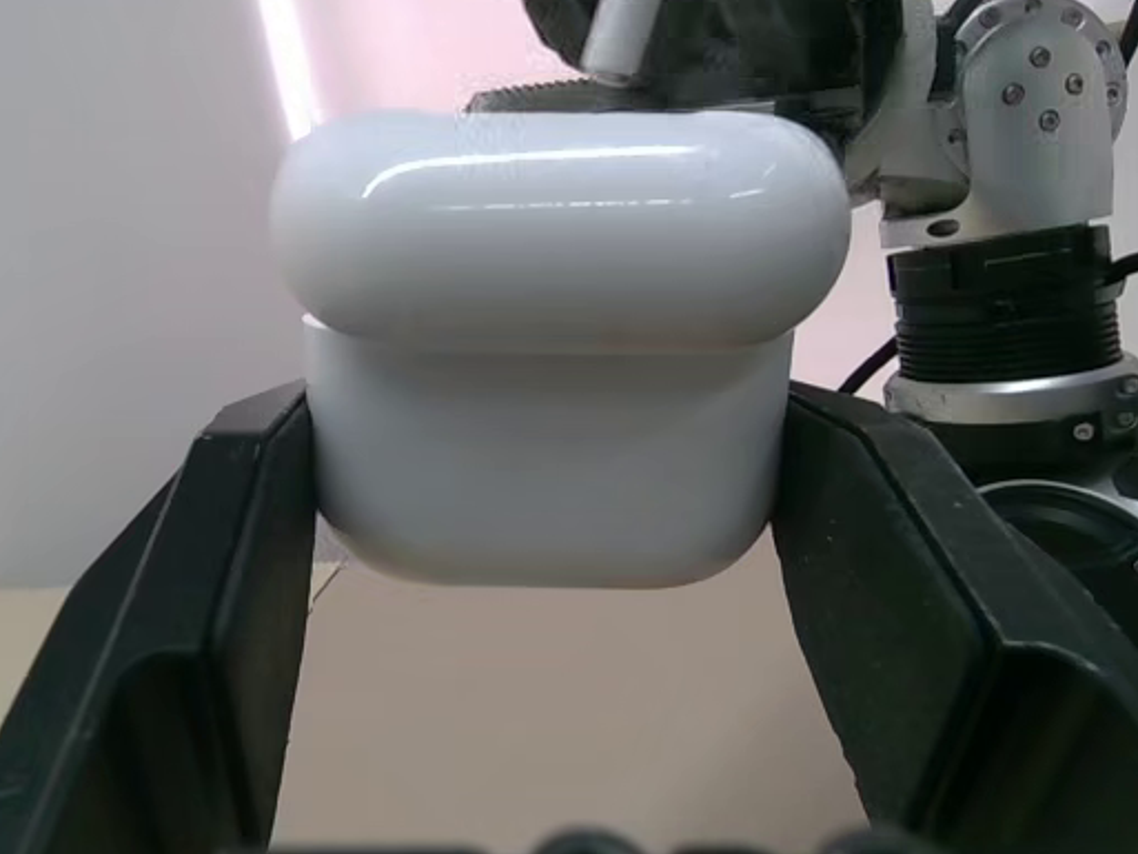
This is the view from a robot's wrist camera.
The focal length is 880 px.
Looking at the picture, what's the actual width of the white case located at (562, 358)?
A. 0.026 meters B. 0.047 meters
B. 0.047 meters
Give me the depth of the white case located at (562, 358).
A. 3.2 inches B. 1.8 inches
A. 3.2 inches
